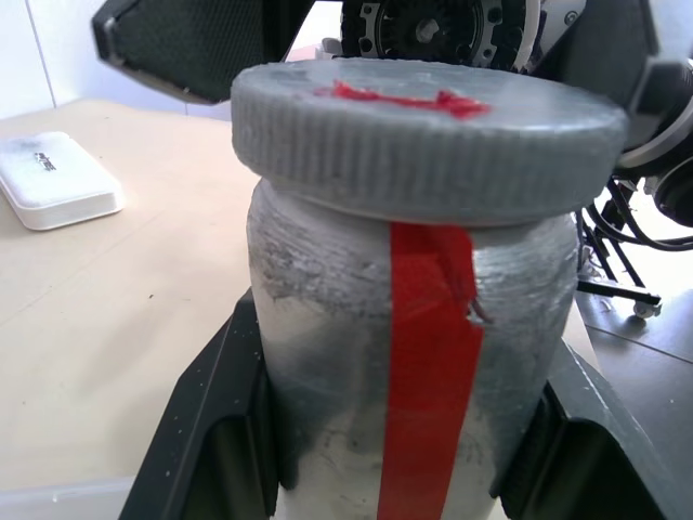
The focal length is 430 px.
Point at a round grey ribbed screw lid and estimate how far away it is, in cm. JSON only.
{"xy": [429, 135], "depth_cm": 4.9}
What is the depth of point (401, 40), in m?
0.130
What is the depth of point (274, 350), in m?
0.060
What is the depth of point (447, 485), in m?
0.062
